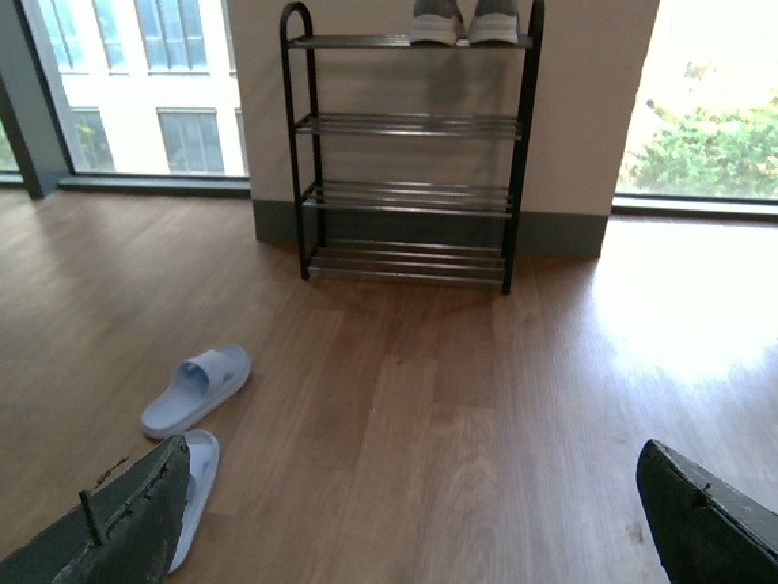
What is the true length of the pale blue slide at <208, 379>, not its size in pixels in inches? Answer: The real-world length of the pale blue slide at <208, 379> comes to approximately 8.7 in.
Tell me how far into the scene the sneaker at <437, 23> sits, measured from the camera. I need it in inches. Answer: Looking through the camera, the sneaker at <437, 23> is about 39.4 in away.
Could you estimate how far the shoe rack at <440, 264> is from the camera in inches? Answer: The shoe rack at <440, 264> is at a depth of 54.3 in.
